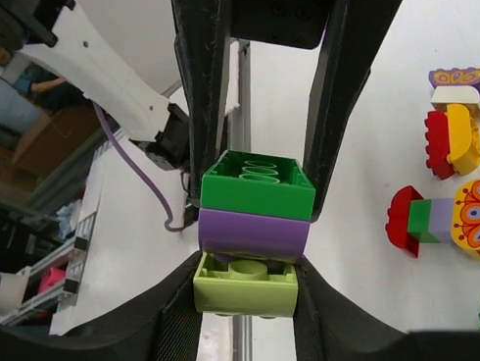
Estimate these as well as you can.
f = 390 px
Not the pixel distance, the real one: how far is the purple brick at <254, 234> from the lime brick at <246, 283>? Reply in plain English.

Between the purple brick at <254, 234> and the lime brick at <246, 283>, the distance is 1.5 cm.

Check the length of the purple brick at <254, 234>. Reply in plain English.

The longest visible dimension of the purple brick at <254, 234> is 3.1 cm.

